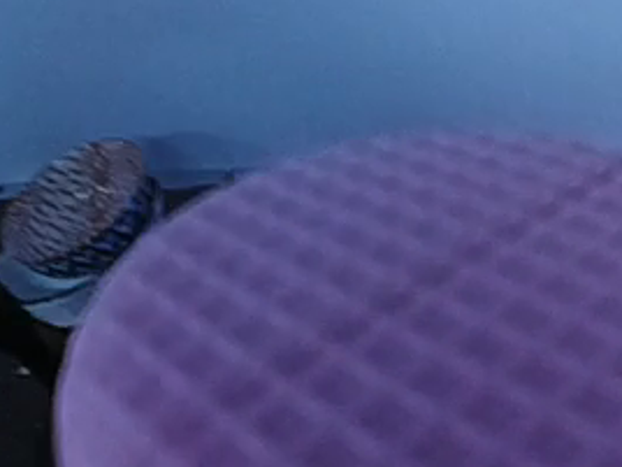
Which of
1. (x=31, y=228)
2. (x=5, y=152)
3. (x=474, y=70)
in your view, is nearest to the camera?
(x=474, y=70)

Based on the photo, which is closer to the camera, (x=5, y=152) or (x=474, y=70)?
(x=474, y=70)

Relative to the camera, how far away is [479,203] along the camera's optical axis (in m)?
0.066

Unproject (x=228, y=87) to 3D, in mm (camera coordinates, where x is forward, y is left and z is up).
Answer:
(577, 62, 108)

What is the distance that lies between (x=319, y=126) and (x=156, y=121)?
138mm

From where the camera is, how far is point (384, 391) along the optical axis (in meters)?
0.051

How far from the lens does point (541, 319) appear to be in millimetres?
55

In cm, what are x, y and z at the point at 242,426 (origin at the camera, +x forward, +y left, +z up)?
(5.0, 0.5, -1.2)

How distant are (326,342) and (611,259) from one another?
0.94 inches

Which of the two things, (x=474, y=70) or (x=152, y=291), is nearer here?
(x=152, y=291)

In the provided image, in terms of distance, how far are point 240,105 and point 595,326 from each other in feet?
1.800

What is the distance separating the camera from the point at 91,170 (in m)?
0.571

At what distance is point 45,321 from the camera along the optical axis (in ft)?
1.790

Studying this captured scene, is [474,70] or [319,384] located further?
[474,70]

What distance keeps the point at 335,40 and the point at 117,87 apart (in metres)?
0.191

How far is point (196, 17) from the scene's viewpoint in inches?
21.24

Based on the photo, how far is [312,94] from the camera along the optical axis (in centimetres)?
55.9

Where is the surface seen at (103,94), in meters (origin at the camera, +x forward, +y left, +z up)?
(0.619, 0.168, 0.114)

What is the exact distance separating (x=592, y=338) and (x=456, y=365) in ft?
0.034

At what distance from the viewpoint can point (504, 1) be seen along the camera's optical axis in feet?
1.501

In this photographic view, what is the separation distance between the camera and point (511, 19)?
0.464 metres

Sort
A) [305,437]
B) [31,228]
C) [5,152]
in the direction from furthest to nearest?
[5,152], [31,228], [305,437]

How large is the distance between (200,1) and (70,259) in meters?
0.191
